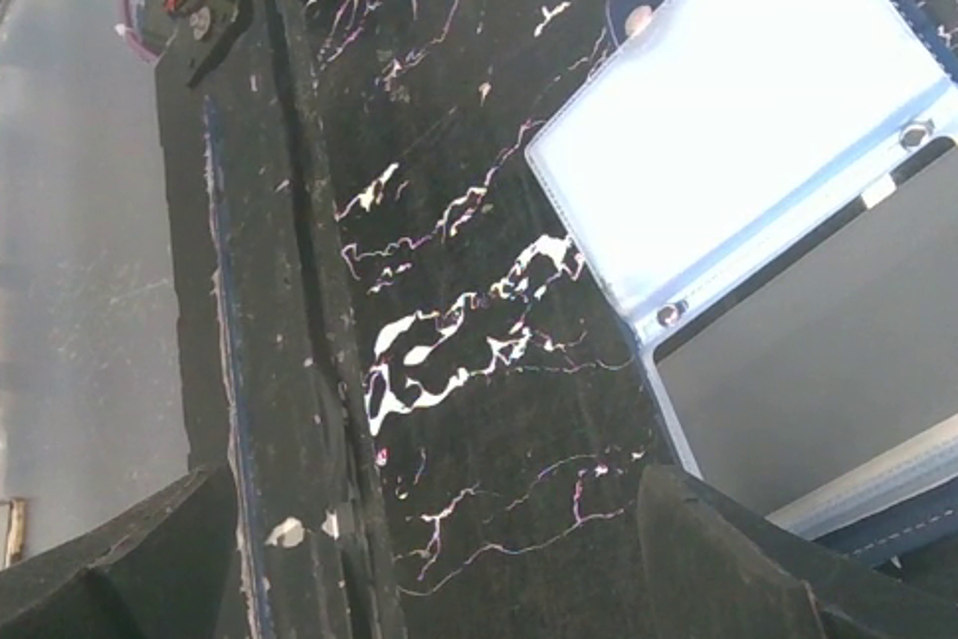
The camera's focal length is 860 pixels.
1. Where's the grey card relative to the claw, left or right? Tell me briefly.
Right!
2. How far must the fingertips go to be at the holder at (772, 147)? Tell me briefly.
About 12.4 centimeters straight-line.
3. Please estimate how far the grey card lies ahead of the gripper tips along its pointing axis. Tell me briefly.
About 4.1 centimeters.
